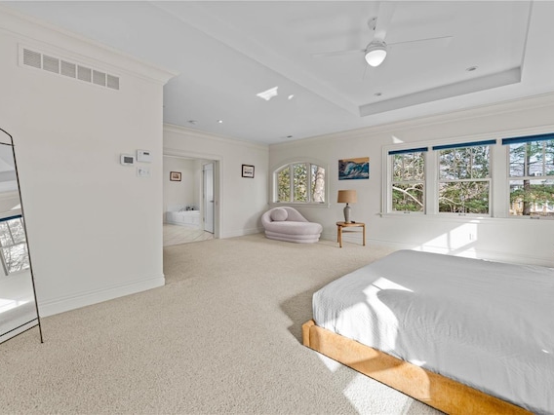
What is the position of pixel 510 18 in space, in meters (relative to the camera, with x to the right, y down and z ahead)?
(2.12, -1.72, 2.46)

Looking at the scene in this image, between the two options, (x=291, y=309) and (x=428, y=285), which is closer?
(x=428, y=285)

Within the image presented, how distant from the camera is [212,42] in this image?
255cm

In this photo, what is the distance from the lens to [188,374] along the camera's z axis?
1.55 meters

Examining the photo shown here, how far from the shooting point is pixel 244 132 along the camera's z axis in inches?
240

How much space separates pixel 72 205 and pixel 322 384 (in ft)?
8.35

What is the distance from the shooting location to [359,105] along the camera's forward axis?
16.1ft

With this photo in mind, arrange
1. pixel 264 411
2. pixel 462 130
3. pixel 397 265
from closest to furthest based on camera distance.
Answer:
pixel 264 411 < pixel 397 265 < pixel 462 130

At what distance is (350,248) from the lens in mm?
5319

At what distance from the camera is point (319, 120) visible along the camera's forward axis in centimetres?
521

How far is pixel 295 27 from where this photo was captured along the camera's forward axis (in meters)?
2.53

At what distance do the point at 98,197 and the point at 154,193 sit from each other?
0.55 metres

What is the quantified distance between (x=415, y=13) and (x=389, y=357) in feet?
9.07

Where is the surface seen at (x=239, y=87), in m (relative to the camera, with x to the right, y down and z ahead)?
(-0.52, -1.64, 3.59)

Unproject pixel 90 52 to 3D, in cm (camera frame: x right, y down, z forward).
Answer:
(-178, -148, 247)

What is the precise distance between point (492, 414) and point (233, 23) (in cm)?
318

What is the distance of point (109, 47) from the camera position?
2.54 meters

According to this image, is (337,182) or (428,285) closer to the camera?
(428,285)

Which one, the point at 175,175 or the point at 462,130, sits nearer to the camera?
the point at 462,130

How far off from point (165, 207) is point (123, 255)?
7.13 m

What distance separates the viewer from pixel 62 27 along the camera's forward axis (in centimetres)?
226

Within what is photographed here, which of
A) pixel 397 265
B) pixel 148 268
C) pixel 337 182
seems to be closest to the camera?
pixel 397 265

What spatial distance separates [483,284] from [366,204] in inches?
164
